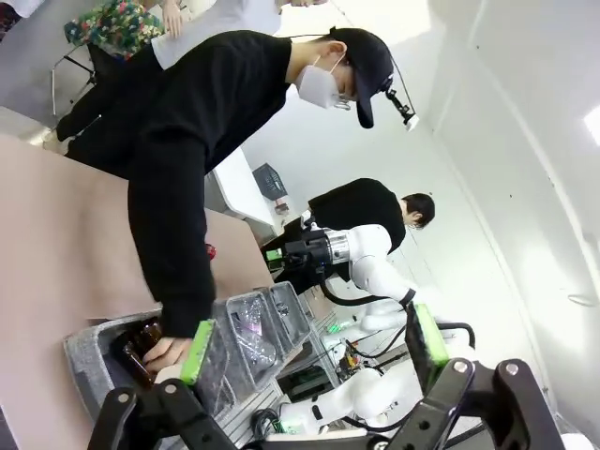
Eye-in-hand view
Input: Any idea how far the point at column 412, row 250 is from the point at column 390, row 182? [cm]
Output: 77.6cm.
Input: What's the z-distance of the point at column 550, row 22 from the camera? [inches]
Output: 41.7in.
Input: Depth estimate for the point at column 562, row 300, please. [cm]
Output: 223.2cm.
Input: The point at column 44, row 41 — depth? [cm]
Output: 129.4cm.
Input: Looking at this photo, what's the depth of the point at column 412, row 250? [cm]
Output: 351.2cm.
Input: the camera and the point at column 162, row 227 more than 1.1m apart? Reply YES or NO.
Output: NO.
